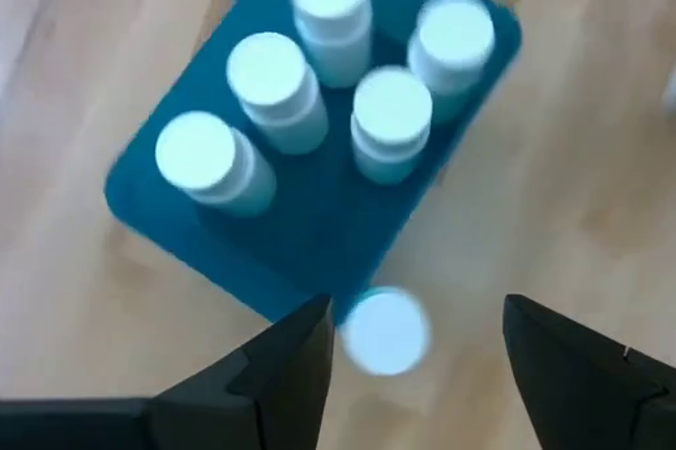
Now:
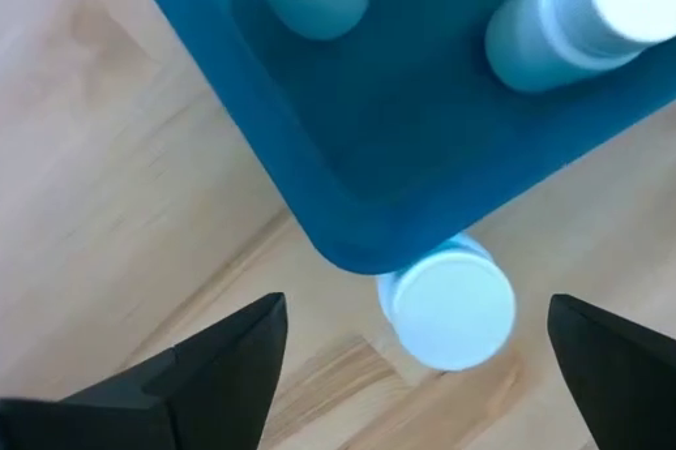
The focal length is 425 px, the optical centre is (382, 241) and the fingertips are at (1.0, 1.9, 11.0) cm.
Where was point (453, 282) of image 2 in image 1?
[379, 313]
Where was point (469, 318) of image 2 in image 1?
[400, 330]
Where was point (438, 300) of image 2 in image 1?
[375, 328]
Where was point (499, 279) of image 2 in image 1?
[405, 298]
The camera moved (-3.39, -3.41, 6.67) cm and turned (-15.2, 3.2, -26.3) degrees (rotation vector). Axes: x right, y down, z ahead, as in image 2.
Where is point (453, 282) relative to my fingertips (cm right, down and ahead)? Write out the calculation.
In image 1: (379, 313)
Lens distortion: small
Without the rotation = (379, 313) rotated by (15.2, -3.2, 26.3) degrees = (350, 189)
Parallax in x = 350 − 453 = -103 px
Pixels from centre = 350 − 382 = -32 px
Depth = (focal length × move right − pixels from centre × move ahead) / parallax = (425 × (-3.39) − (-32) × 6.67) / (-103) = (-1440.75 − (-213.44)) / (-103) = -1227.31 / (-103) = 11.9 cm
Right of the camera = (x − centre x) × depth / focal length = (453 − 382) × 11.9 / 425 = 2.0 cm
Down from the camera = (y − centre y) × depth / focal length = (282 − 241) × 11.9 / 425 = 1.1 cm
From the fingertips = (right, down, depth) − fingertips = (2.0, 1.1, 11.9) − (1.0, 1.9, 11.0) = (1.0, -0.8, 0.9) cm
Between the fingers? maybe
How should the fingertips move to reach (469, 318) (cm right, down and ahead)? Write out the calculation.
In image 1: (400, 330)
Lens distortion: small
Without the rotation = (400, 330) rotated by (15.2, -3.2, 26.3) degrees = (362, 213)
Parallax in x = 362 − 469 = -107 px
Pixels from centre = 362 − 382 = -20 px
Depth = (focal length × move right − pixels from centre × move ahead) / parallax = (425 × (-3.39) − (-20) × 6.67) / (-107) = (-1440.75 − (-133.4)) / (-107) = -1307.35 / (-107) = 12.2 cm
Right of the camera = (x − centre x) × depth / focal length = (469 − 382) × 12.2 / 425 = 2.5 cm
Down from the camera = (y − centre y) × depth / focal length = (318 − 241) × 12.2 / 425 = 2.2 cm
From the fingertips = (right, down, depth) − fingertips = (2.5, 2.2, 12.2) − (1.0, 1.9, 11.0) = (1.5, 0.3, 1.2) cm
Between the fingers? maybe
